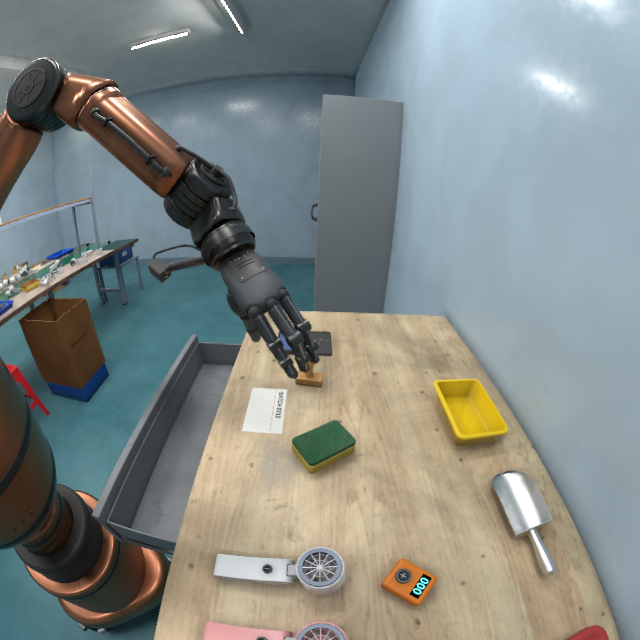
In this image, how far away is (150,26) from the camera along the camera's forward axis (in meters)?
1.341

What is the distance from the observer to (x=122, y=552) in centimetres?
56.2

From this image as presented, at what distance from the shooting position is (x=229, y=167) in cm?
370.7

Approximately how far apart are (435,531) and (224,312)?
2.829 m

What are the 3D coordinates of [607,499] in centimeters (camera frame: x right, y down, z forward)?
(44.7, 27.9, 25.1)

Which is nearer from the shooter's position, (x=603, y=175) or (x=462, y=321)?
(x=603, y=175)

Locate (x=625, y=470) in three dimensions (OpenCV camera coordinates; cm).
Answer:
(44.9, 22.1, 23.6)

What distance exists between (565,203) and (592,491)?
511 mm

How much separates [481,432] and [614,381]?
288 millimetres

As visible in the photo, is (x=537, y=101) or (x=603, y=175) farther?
(x=537, y=101)

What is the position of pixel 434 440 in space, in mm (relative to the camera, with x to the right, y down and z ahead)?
(218, 230, 515)

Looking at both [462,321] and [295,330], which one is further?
[462,321]

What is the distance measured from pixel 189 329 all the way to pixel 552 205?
8.955ft

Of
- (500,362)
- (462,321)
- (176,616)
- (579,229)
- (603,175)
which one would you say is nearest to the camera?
(176,616)

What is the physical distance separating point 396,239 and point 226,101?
3.471 meters

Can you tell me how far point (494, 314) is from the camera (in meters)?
0.680

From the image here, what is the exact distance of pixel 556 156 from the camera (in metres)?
0.398

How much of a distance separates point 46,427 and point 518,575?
7.901ft

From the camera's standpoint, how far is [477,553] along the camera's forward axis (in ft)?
0.998

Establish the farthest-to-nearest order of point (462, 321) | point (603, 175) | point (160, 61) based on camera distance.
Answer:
point (160, 61), point (462, 321), point (603, 175)

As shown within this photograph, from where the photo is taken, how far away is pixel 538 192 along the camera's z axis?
0.476 m

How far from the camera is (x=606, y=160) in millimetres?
277

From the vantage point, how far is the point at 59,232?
12.827ft
